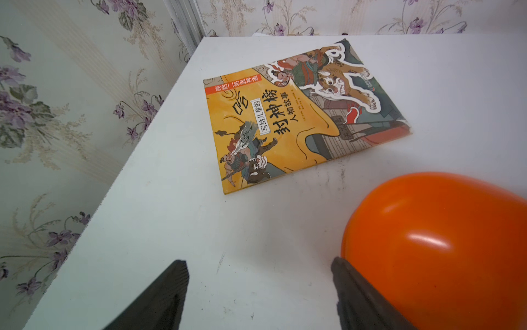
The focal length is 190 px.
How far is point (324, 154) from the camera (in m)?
0.218
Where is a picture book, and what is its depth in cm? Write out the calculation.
Position in the image: (297, 111)
Edge pixels: (214, 137), (378, 84)
Size in pixels = √((378 - 214)² + (137 - 84)²) = 172 px
Actual size ≈ 22.9 cm
Distance = focal length × actual size / size in pixels = 190 × 22.9 / 172 = 25.3 cm
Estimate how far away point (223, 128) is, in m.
0.252
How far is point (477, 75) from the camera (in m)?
0.238
